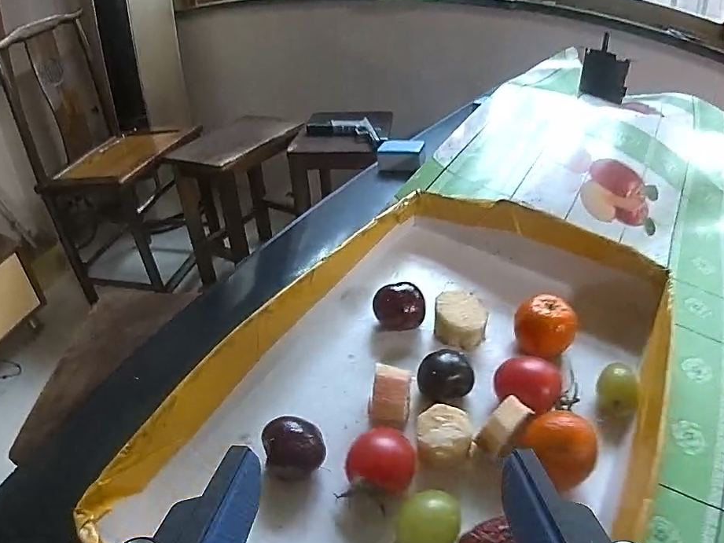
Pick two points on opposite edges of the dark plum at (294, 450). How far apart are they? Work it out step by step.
Real size ≈ 2.8 cm
Edges: (288, 415), (299, 478)
Size in the image = √((299 − 288)² + (478 − 415)²) = 64 px
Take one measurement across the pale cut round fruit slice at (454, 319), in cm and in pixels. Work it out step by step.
Real size ≈ 3.0 cm
Edges: (435, 319), (487, 320)
Size in the image = √((487 − 435)² + (320 − 319)²) = 52 px
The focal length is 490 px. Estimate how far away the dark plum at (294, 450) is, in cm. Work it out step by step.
Depth = focal length × real size / size in the image = 490 × 2.8 / 64 = 21.4 cm
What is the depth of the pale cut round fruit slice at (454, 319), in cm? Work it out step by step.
Depth = focal length × real size / size in the image = 490 × 3.0 / 52 = 28.3 cm
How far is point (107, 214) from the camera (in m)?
1.715
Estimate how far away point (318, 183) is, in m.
1.597
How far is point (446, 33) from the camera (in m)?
1.246
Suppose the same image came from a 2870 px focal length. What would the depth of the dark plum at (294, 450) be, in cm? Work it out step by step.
Depth = focal length × real size / size in the image = 2870 × 2.8 / 64 = 125.6 cm
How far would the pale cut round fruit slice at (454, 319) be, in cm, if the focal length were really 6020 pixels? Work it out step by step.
Depth = focal length × real size / size in the image = 6020 × 3.0 / 52 = 347.3 cm
